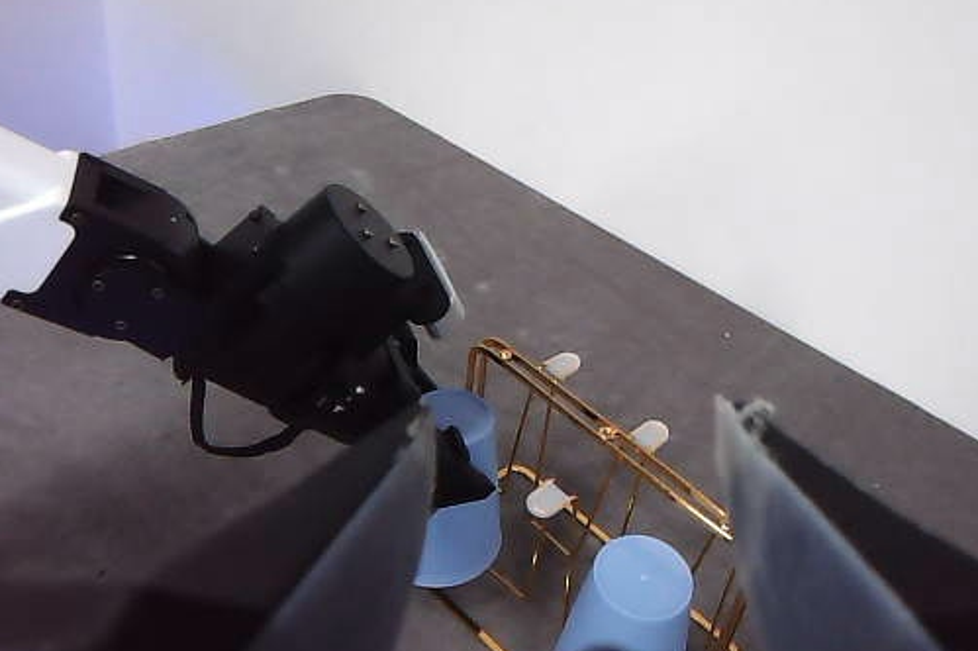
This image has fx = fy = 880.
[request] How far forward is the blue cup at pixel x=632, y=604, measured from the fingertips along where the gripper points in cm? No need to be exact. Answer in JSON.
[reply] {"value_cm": 25}
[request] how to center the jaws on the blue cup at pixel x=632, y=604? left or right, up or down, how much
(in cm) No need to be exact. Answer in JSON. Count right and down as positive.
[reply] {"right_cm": 2, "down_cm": 27}
